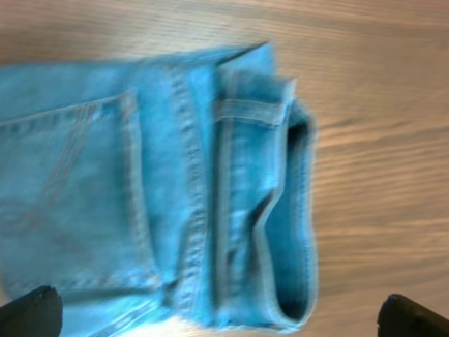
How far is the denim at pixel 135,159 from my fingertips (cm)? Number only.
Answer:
14.7
